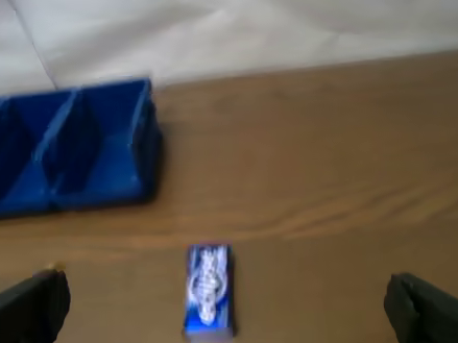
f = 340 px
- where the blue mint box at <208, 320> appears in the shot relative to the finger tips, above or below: below
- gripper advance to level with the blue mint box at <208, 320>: 0.094 m
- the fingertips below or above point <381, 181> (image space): below
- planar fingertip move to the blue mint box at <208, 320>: 0.019 m left, then 0.144 m down
